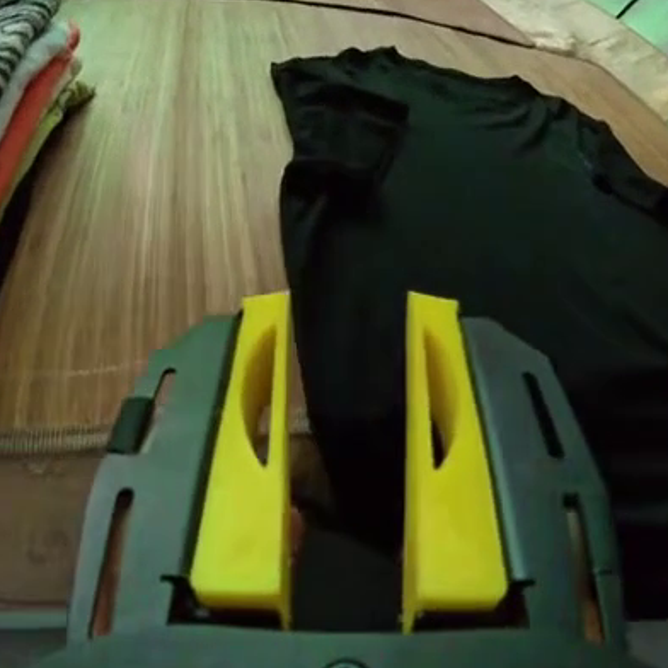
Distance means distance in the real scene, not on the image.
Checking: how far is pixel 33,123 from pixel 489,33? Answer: 95.9 centimetres
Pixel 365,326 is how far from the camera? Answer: 33.0 centimetres
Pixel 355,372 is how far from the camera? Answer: 30.8 centimetres
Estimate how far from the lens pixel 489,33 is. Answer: 90.3 centimetres
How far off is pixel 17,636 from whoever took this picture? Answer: 19.1 centimetres
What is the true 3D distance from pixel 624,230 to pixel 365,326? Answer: 36.7 centimetres
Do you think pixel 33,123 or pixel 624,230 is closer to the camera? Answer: Pixel 33,123
